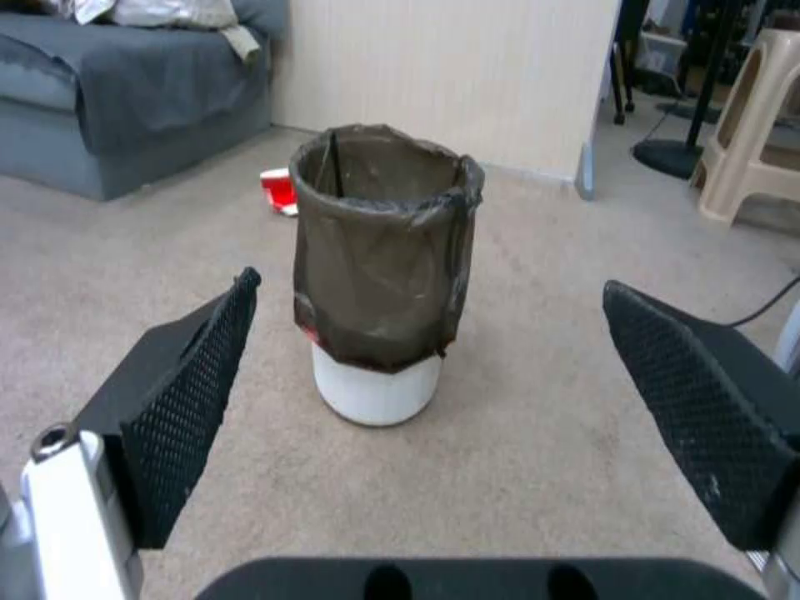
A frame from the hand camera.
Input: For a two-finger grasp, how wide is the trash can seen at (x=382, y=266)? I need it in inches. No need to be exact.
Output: 9
